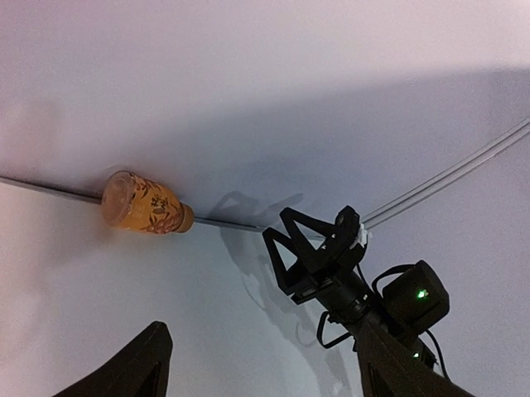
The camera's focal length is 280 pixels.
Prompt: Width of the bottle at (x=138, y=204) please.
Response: Roughly 5.6 centimeters.

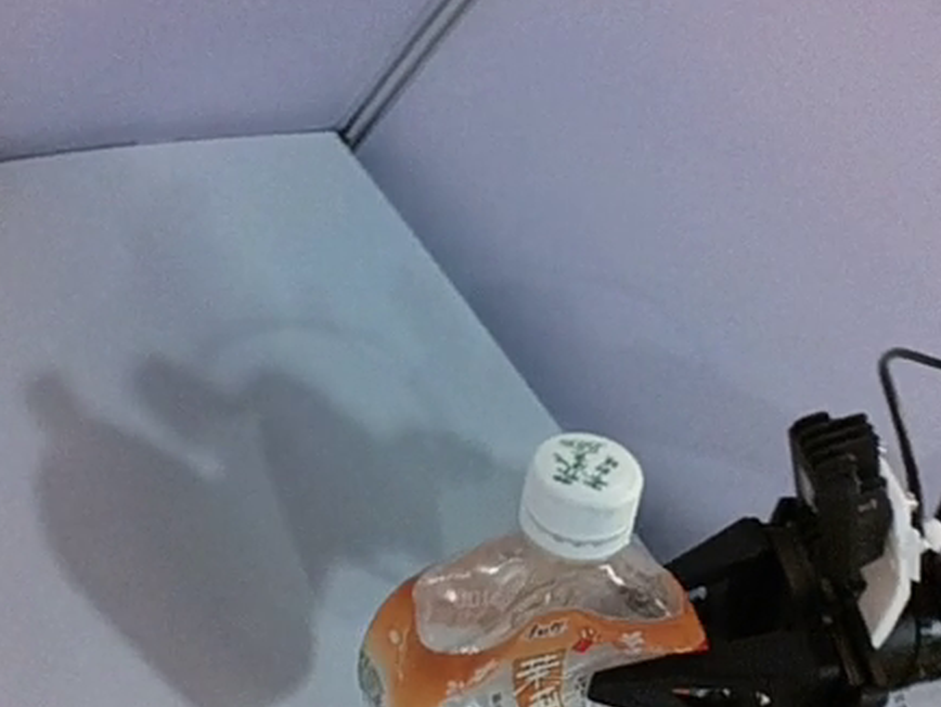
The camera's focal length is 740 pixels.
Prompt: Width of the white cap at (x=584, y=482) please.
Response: Roughly 2.9 centimeters.

